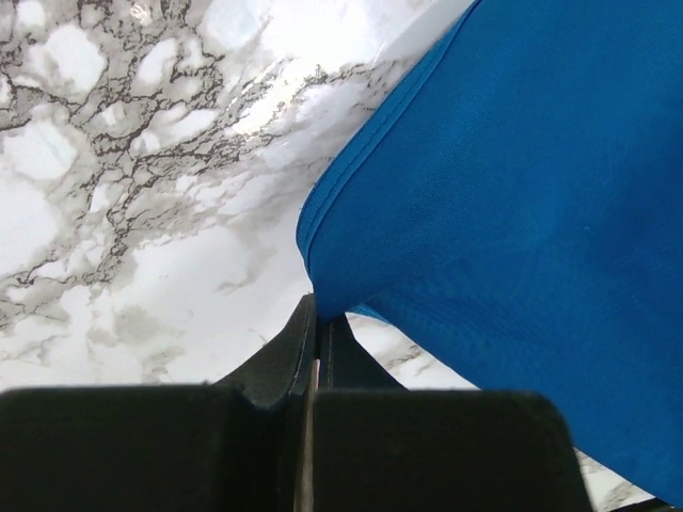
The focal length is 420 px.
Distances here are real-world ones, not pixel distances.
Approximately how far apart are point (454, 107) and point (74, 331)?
0.22 metres

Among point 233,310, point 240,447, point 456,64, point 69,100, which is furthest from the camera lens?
point 233,310

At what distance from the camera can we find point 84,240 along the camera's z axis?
0.635 ft

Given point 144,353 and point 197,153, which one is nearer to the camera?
point 197,153

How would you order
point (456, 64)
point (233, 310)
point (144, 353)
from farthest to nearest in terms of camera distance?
point (144, 353), point (233, 310), point (456, 64)

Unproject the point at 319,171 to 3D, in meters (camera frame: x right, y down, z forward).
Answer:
(-0.010, -0.035, 0.165)

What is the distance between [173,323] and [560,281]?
0.602ft

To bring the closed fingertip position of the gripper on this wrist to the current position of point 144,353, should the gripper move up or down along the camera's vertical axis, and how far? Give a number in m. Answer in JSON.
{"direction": "down", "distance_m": 0.032}

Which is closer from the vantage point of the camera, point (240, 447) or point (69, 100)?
point (240, 447)

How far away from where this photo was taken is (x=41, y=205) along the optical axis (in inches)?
7.34

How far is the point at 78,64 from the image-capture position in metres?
0.15

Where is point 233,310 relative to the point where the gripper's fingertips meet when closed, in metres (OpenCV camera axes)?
(-0.048, 0.006, 0.056)

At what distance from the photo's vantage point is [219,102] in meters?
0.16

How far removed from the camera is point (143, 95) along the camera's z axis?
158 mm

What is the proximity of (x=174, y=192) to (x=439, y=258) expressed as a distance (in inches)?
4.50

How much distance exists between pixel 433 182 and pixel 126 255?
0.471 feet

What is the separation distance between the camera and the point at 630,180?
15.3 cm

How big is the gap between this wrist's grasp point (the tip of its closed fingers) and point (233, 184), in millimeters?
68

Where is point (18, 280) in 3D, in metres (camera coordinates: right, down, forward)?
(-0.165, 0.010, 0.210)

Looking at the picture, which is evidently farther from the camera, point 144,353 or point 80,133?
point 144,353

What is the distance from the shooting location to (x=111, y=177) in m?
0.18

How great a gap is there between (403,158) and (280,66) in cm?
5.5

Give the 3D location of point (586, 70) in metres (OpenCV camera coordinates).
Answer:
(0.080, -0.063, 0.137)

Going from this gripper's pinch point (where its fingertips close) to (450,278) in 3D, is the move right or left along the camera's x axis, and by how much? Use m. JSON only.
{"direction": "right", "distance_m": 0.051}

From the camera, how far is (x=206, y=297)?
202 millimetres

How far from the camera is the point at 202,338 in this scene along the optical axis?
0.22 meters

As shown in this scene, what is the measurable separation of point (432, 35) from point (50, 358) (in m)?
0.26
